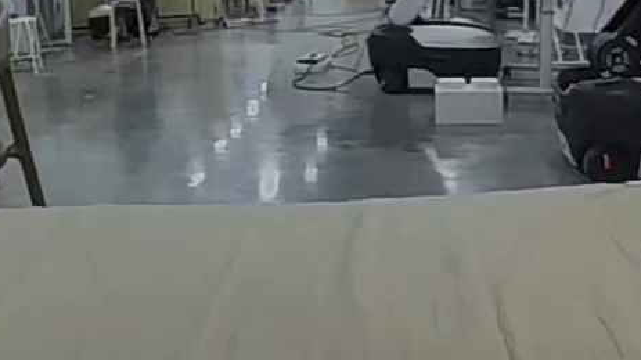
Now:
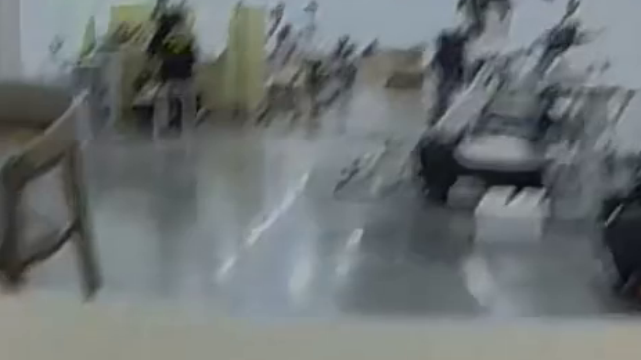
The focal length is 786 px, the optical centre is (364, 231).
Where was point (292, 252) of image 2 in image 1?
[258, 154]
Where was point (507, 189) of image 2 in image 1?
[466, 71]
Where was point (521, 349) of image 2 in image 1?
[473, 220]
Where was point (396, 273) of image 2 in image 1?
[358, 163]
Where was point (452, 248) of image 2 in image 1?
[412, 133]
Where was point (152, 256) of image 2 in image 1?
[117, 173]
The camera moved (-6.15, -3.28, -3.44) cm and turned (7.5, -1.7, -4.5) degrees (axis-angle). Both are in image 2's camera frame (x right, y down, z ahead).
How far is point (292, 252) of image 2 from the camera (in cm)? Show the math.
Match in image 1: (258, 154)
Lens distortion: small
With the camera's turn undone = (258, 154) rotated by (-7.5, 1.7, 4.5) degrees = (284, 250)
Parallax in x = 284 - 292 = -8 px, too small to triangulate
Depth ≈ 335.7 cm
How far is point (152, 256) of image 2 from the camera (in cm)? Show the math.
Match in image 1: (117, 173)
Lens distortion: too large to triangulate
Depth ≈ 330.1 cm
